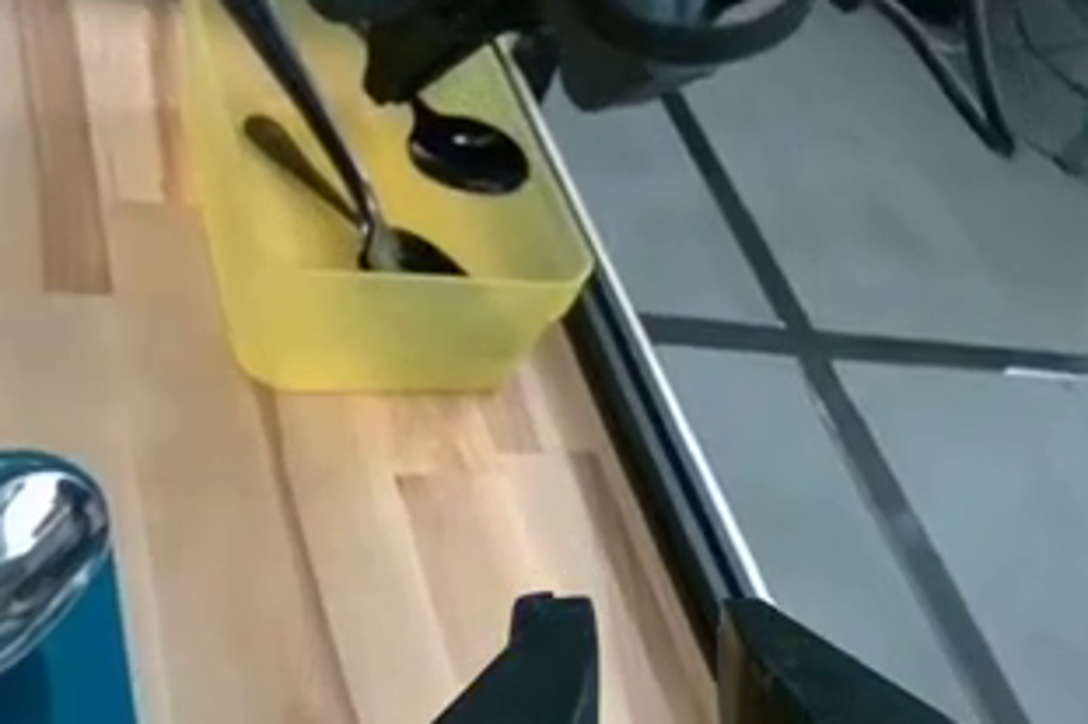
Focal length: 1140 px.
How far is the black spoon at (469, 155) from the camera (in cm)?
44.3
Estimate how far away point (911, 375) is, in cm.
214.5
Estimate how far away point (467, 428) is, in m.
0.44
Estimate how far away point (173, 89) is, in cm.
49.9
